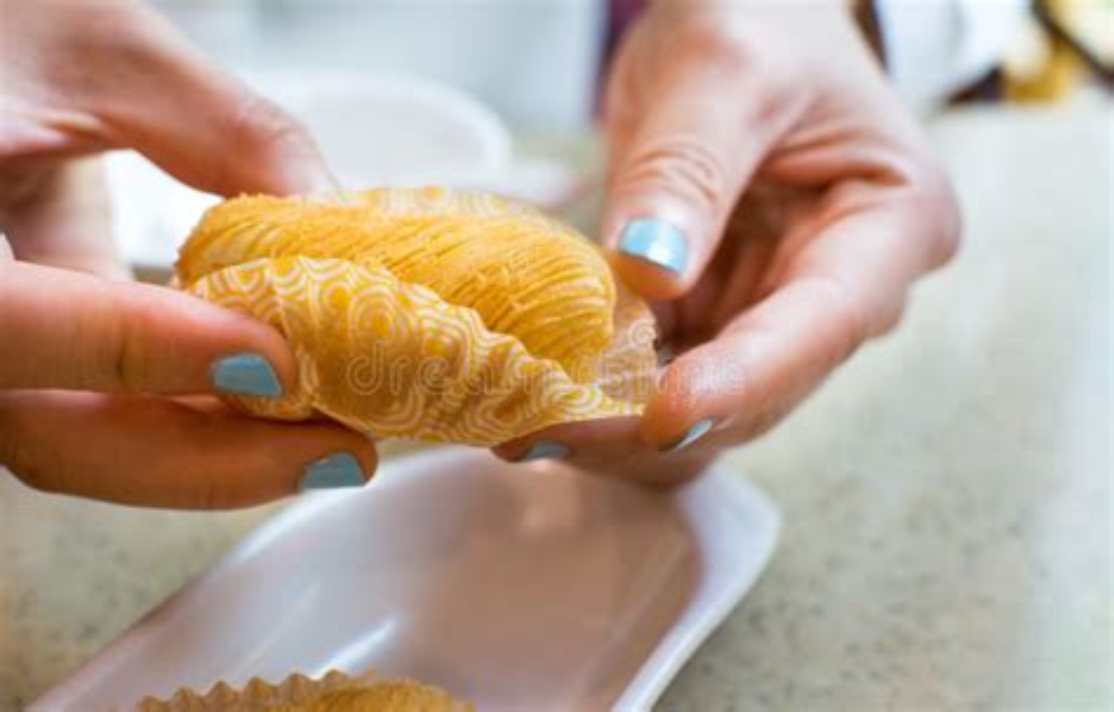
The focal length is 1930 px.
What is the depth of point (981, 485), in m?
0.432
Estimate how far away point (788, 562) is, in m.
0.408
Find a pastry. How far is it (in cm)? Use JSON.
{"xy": [426, 311], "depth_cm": 32.1}
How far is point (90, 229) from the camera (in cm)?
42.9
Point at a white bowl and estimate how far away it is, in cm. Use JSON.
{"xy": [349, 144], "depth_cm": 58.9}
